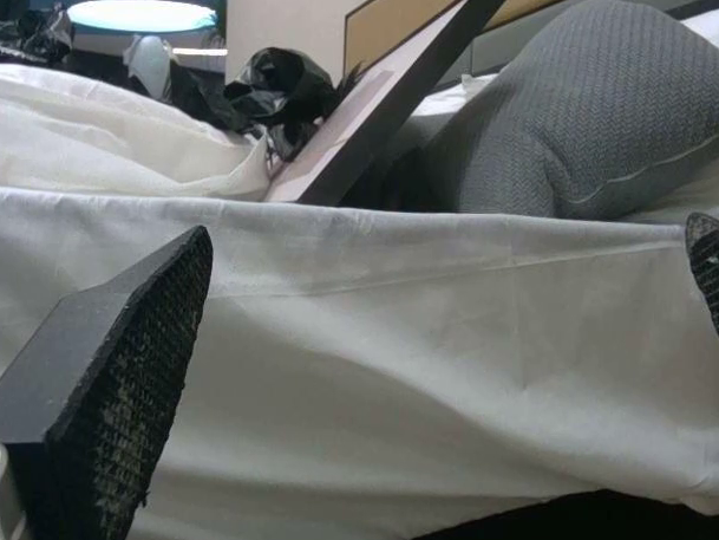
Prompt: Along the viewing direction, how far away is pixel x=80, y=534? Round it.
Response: Depth: 8 centimeters.

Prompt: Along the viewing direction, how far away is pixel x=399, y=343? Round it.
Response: Depth: 40 centimeters.

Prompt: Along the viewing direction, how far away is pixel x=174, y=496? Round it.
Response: Depth: 38 centimeters.

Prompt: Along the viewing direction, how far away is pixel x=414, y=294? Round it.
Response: Depth: 41 centimeters.

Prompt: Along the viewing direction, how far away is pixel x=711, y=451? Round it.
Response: Depth: 49 centimeters.

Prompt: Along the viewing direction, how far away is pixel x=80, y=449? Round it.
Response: Depth: 8 centimeters.

